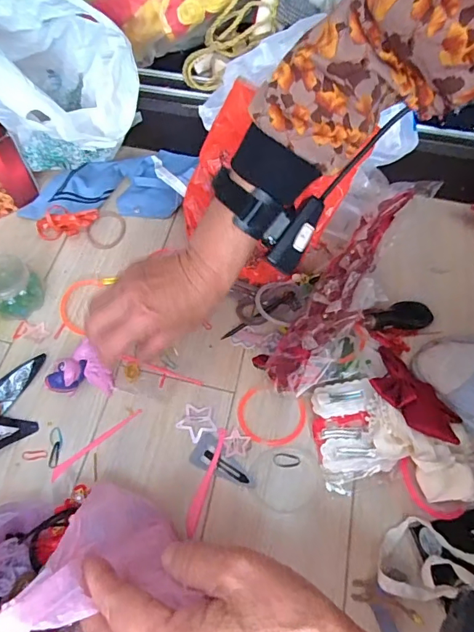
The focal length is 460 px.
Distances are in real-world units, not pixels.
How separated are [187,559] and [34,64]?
0.544 metres

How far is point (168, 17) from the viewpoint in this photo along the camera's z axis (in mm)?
540

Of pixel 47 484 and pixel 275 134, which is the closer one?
pixel 275 134

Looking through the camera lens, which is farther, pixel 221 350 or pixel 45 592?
pixel 221 350

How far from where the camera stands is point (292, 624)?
0.212 meters

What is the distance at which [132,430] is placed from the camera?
467 mm

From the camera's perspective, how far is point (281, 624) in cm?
21.2

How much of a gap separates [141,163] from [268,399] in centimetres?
37.0

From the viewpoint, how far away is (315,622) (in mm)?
214

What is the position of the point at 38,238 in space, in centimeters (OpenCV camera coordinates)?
(-26.4, -10.3, 58.2)

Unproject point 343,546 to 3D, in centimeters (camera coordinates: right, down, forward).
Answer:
(9.4, 20.7, 43.3)

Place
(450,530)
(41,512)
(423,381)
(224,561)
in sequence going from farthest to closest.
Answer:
1. (423,381)
2. (450,530)
3. (41,512)
4. (224,561)

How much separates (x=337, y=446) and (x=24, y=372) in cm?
33.2

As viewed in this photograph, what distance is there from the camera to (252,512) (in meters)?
0.439

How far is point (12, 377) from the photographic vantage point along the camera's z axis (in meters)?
0.475

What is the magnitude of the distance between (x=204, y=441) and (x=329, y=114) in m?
0.322

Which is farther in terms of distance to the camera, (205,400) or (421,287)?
(421,287)

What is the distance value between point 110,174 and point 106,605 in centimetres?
53.9

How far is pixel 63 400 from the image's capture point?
0.475 metres

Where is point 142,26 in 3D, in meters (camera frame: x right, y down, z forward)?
(-0.121, -0.370, 0.559)

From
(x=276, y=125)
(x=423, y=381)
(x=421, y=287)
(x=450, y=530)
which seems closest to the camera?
(x=276, y=125)

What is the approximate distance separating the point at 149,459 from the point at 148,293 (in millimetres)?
178

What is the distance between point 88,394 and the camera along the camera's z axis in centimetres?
47.7
